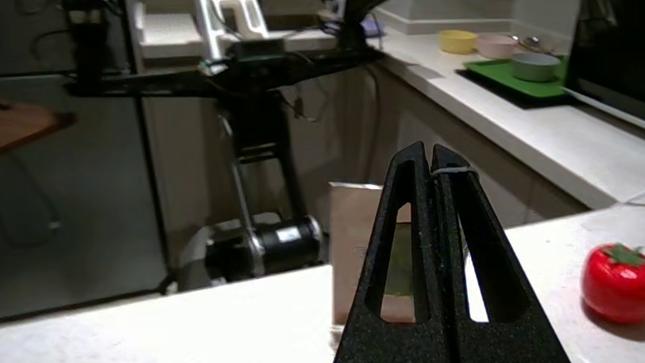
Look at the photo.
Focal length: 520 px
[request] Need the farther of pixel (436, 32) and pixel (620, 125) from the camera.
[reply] pixel (436, 32)
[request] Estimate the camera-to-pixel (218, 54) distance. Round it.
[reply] About 1.3 m.
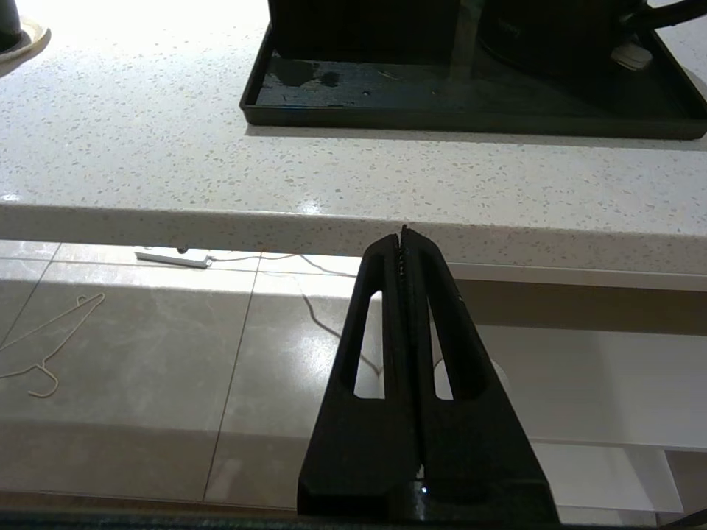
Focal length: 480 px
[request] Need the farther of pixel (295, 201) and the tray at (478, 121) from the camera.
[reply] the tray at (478, 121)
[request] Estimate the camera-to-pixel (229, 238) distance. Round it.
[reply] About 0.3 m.
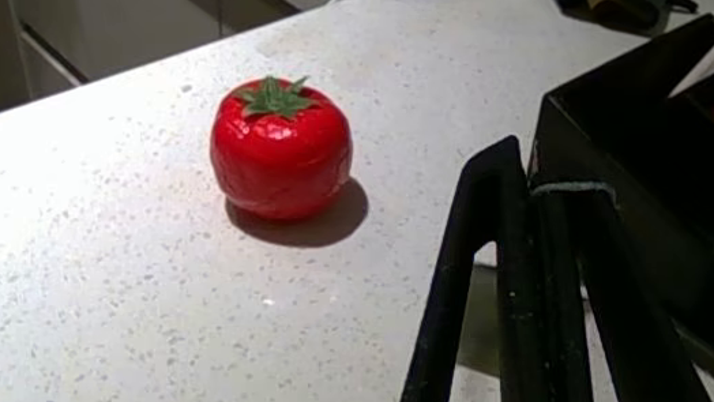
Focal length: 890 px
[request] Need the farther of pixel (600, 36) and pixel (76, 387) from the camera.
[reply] pixel (600, 36)
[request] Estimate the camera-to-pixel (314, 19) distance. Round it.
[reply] About 0.7 m.
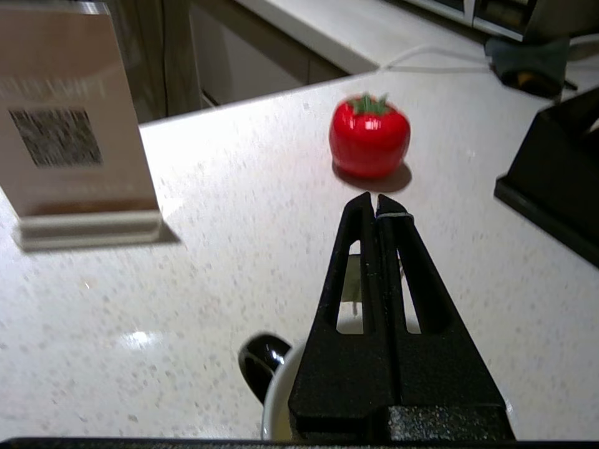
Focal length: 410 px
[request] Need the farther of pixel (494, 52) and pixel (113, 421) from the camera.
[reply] pixel (494, 52)
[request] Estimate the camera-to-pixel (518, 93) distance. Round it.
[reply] About 0.6 m.
